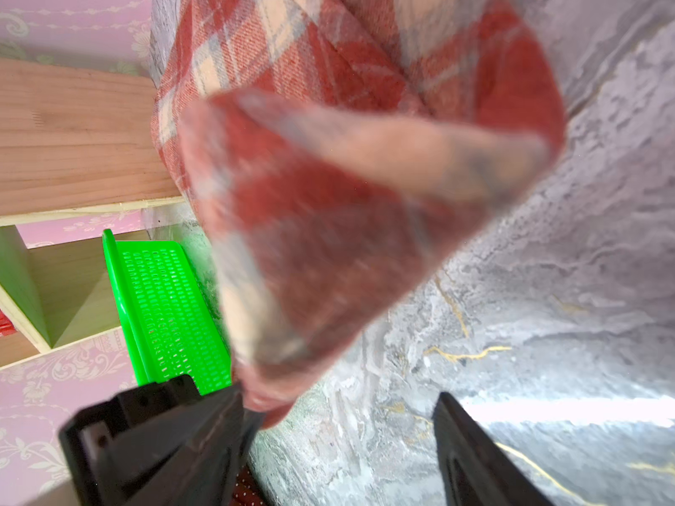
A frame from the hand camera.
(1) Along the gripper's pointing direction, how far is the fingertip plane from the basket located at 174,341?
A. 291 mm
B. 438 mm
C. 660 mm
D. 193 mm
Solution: D.
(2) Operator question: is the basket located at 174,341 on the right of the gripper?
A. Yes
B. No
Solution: B.
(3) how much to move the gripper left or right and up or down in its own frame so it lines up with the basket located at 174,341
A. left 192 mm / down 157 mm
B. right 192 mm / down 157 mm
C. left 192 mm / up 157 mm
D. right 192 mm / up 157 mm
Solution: A.
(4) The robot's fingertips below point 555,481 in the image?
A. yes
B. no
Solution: B.
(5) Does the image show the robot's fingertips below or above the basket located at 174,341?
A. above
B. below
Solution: B.
